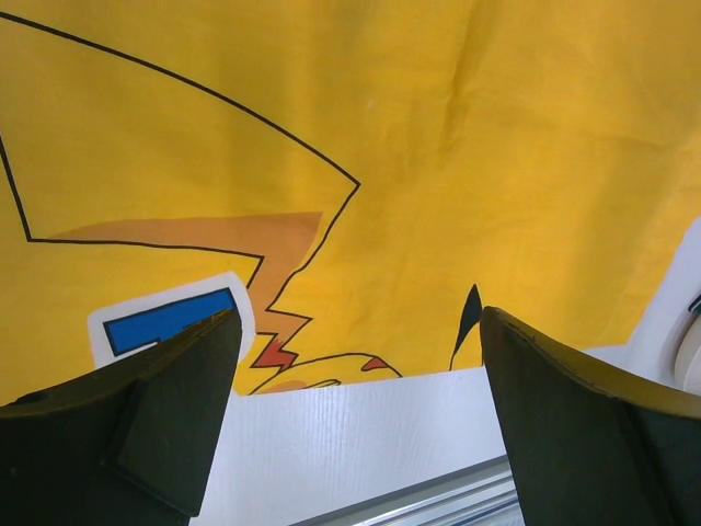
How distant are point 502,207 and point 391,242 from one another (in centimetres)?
8.1

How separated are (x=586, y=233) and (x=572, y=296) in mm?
59

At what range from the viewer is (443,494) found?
0.432 meters

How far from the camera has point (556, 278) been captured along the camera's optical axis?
338 mm

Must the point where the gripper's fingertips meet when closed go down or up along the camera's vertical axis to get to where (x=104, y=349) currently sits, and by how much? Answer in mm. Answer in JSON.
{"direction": "down", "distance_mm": 25}

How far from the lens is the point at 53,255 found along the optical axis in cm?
19.1

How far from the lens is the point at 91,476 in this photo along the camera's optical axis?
6.9 cm

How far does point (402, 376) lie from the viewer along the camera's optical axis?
32.1cm

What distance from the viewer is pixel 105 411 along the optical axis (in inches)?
2.85

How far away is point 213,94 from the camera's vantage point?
186 mm

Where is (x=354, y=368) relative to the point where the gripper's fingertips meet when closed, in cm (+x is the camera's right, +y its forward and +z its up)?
(-0.2, 14.9, -5.4)

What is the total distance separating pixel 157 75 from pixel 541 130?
216 millimetres

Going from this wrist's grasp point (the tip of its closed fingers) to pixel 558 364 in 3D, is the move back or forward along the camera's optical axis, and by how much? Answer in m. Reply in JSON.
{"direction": "back", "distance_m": 0.056}

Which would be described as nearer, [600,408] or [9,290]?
[600,408]

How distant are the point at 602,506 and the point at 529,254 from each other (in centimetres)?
25.6

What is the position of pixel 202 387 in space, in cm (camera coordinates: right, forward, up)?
(-4.1, 11.4, -3.3)

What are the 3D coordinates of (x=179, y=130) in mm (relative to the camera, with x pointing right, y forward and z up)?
(-78, 187, 58)

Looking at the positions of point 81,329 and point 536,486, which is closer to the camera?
point 536,486

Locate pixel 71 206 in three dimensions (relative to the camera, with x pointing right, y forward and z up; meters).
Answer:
(-0.124, 0.185, 0.025)

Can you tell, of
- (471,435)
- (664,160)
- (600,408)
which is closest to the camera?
(600,408)

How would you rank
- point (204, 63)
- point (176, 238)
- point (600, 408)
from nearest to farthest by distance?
point (600, 408) → point (204, 63) → point (176, 238)

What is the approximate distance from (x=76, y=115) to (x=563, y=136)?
26.7cm

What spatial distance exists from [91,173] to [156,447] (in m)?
0.140

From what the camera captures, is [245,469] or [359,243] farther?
[245,469]

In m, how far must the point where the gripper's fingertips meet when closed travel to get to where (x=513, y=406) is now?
0.057

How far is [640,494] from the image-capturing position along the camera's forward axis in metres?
0.065

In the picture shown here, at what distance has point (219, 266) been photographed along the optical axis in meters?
0.224
